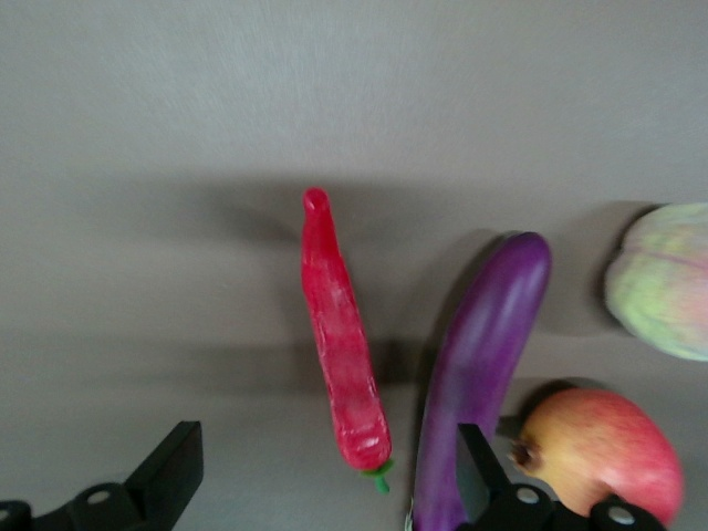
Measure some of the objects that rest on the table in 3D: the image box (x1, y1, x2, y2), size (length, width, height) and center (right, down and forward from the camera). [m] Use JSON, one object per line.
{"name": "red chili pepper", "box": [302, 188, 393, 492], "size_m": [0.169, 0.027, 0.025], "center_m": [-0.006, 0.044, 0.224]}

